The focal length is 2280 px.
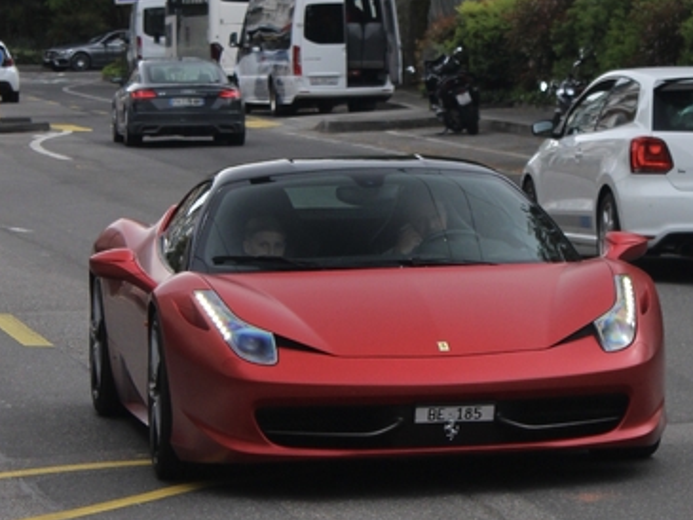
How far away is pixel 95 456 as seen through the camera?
31.2 feet

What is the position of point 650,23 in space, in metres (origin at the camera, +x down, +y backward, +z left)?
(-3.60, -34.64, -4.63)

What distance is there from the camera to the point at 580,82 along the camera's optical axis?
116 feet

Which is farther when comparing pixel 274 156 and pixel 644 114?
pixel 274 156

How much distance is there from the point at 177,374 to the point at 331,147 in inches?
1069

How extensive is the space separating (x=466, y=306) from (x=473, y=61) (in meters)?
36.1

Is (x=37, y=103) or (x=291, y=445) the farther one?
(x=37, y=103)

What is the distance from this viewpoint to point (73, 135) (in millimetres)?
40628

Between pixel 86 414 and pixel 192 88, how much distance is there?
25.2m

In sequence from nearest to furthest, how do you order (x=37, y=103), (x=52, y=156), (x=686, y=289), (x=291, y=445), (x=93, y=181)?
(x=291, y=445)
(x=686, y=289)
(x=93, y=181)
(x=52, y=156)
(x=37, y=103)

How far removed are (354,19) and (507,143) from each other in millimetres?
11207

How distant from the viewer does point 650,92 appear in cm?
1656

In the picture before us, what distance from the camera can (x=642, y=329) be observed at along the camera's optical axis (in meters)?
8.60

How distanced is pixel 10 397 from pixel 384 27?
35159 millimetres

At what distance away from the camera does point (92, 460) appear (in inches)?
371

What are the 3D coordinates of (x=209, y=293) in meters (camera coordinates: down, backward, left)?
(0.13, -8.60, 0.51)

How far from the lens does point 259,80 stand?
4737 cm

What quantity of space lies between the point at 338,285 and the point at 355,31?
37159 mm

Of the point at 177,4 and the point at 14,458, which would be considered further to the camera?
the point at 177,4

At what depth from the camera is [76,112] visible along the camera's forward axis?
51420mm

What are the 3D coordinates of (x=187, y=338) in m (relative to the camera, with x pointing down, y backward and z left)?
(0.29, -8.43, 0.59)

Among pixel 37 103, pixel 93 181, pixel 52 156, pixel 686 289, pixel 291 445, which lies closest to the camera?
pixel 291 445

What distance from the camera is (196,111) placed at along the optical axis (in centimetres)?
3549
